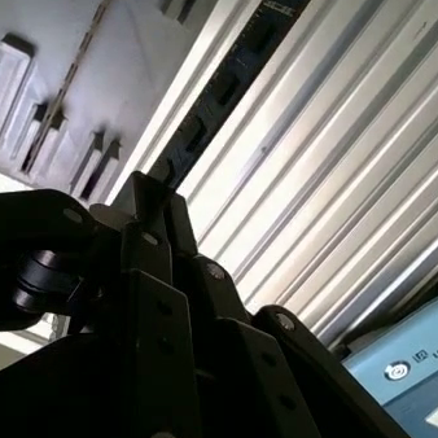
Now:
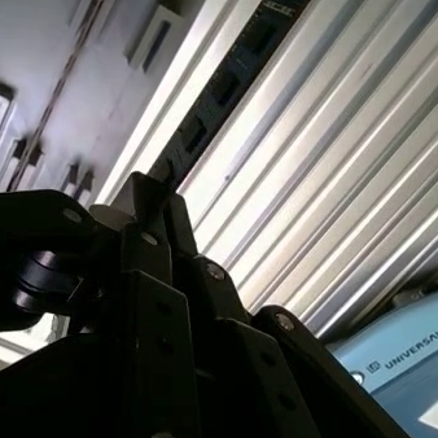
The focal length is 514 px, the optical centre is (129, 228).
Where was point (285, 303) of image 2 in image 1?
[322, 288]
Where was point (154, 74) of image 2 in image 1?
[191, 28]
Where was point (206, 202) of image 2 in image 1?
[241, 175]
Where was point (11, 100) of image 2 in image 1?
[31, 57]
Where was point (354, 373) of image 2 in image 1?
[395, 364]
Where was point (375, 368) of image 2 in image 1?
[421, 357]
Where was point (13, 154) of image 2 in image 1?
[33, 119]
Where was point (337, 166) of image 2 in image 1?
[386, 135]
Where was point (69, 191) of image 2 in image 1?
[93, 161]
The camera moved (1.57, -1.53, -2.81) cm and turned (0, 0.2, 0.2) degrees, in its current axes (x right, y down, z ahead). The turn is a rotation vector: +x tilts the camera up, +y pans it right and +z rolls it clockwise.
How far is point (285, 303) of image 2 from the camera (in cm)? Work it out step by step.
In image 1: (322, 288)
Lens distortion: small
Without the rotation = (322, 288) rotated by (0, -0.2, -0.2) degrees = (320, 287)
Disparity in x = 320 - 285 = 35 px
Pixels from centre = 320 - 129 = 191 px
Depth = (focal length * move right - pixels from centre * move ahead) / disparity = (514 * 1.57 - 191 * (-2.81)) / 35 = (806.98 - (-536.71)) / 35 = 1343.69 / 35 = 38.4 cm
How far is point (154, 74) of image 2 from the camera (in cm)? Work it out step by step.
In image 1: (191, 28)
Lens distortion: small
Without the rotation = (191, 28) rotated by (0, -0.2, -0.2) degrees = (188, 28)
Disparity in y = 28 - 74 = -46 px
Pixels from centre = 28 - 228 = -200 px
Depth = (focal length * move down - pixels from centre * move ahead) / disparity = (514 * (-1.53) - (-200) * (-2.81)) / (-46) = (-786.42 - 562) / (-46) = -1348.42 / (-46) = 29.3 cm
